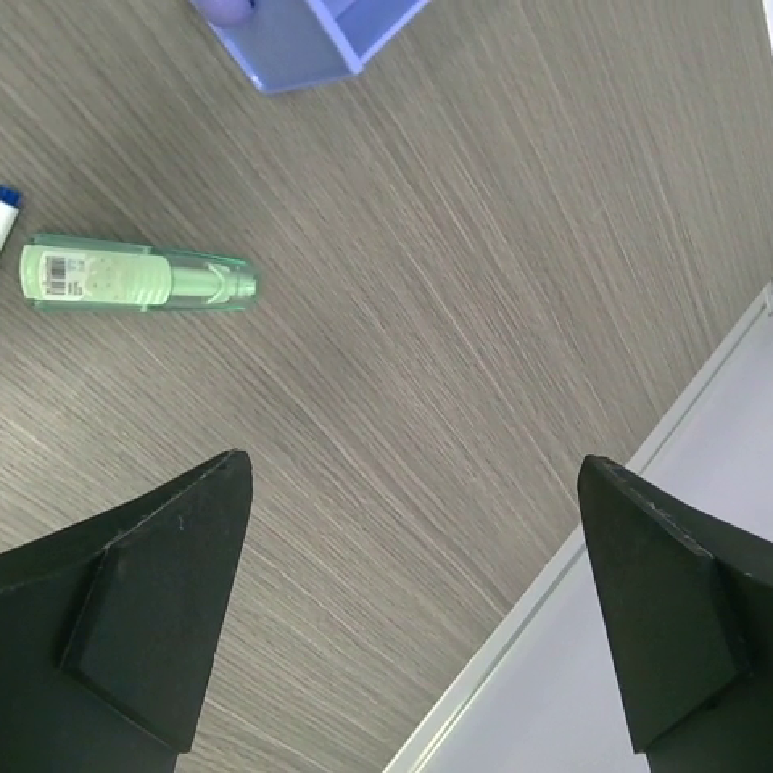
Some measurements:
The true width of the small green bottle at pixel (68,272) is 2.4 centimeters.
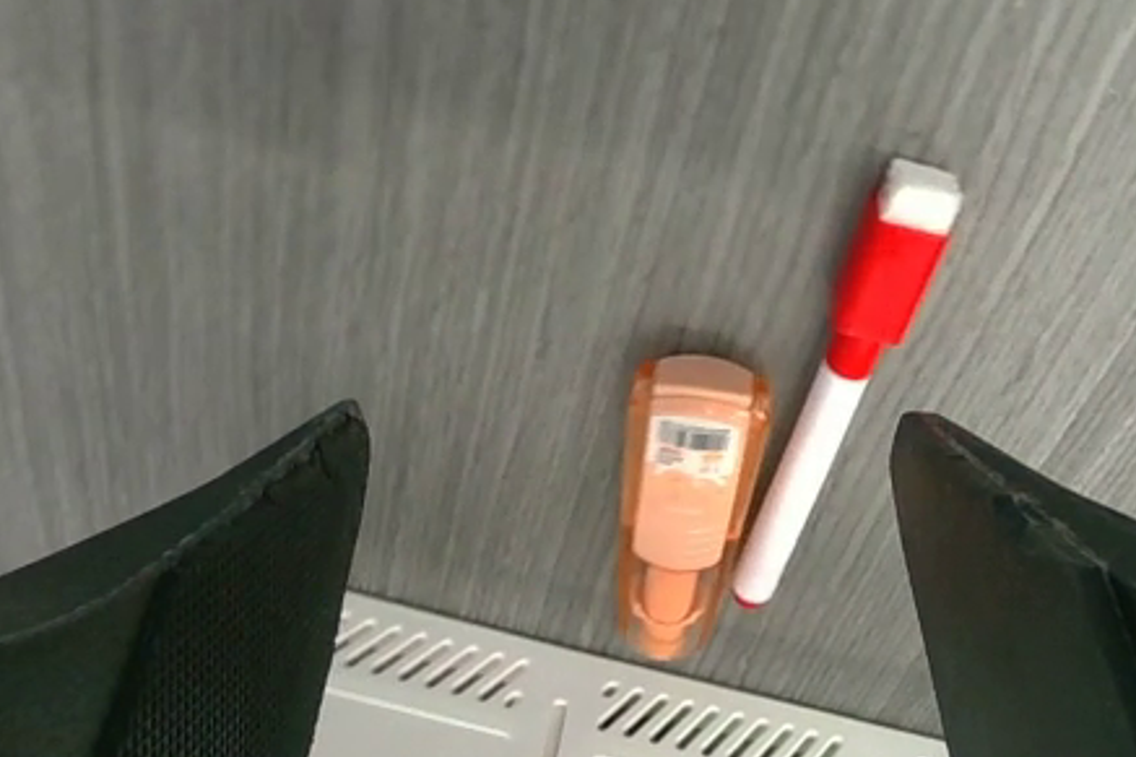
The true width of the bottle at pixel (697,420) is 2.6 centimeters.
